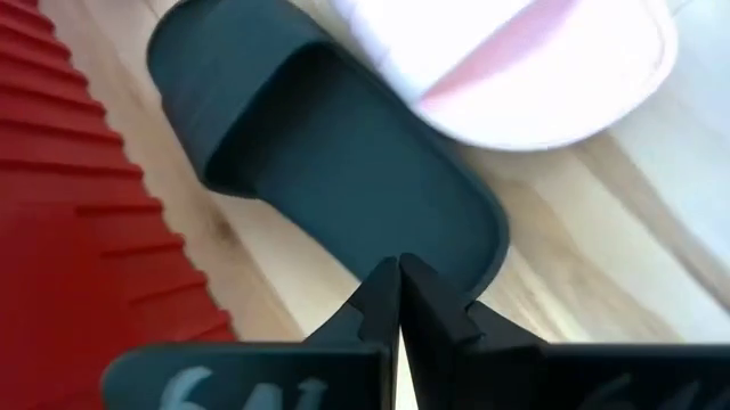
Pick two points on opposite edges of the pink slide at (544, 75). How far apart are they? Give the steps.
Physical size ≈ 11.2 cm
Opposite edges: (381, 75), (666, 75)
Size in pixels = 666 - 381 = 285 px
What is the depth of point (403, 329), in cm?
9.4
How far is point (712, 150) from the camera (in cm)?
15.3
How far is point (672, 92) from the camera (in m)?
0.158
